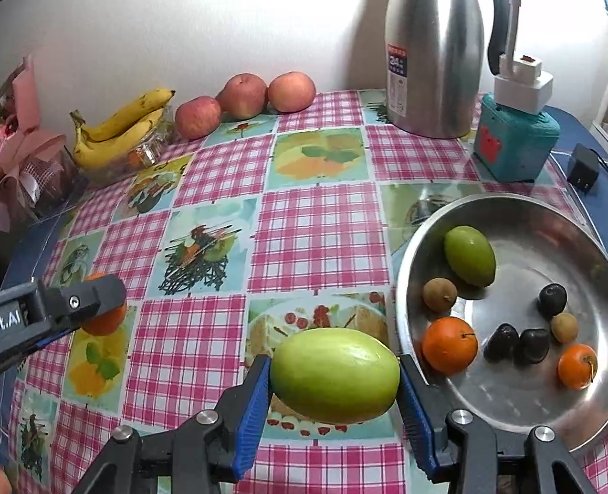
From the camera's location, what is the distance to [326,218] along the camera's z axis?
0.286 meters

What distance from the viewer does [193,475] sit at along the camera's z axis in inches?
1.95

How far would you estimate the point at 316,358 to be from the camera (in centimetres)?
9.8

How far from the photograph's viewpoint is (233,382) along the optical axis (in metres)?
0.209

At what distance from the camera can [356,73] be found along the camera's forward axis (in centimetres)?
43.3

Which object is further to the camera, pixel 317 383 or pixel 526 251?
pixel 526 251

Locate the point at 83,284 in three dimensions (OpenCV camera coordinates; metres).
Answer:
(-0.110, 0.014, 0.114)

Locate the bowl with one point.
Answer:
(547, 215)

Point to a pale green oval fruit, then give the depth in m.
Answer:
[334,376], 0.093 m

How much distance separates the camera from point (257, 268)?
267 millimetres

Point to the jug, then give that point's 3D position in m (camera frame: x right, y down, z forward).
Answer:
(433, 54), at (0.138, -0.228, 0.259)

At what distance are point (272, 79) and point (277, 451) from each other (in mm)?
519

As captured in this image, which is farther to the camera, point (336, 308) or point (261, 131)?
point (261, 131)

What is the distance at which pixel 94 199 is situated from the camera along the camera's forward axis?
42.6 cm

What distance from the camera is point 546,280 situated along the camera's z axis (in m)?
0.201

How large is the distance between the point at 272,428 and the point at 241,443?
0.455 feet

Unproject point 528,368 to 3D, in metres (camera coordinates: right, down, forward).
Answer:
(0.174, 0.090, 0.164)

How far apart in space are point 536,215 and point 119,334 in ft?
1.444

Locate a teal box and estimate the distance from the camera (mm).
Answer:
(516,142), 230 mm

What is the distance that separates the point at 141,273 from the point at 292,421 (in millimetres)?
232

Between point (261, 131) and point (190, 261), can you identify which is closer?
point (190, 261)
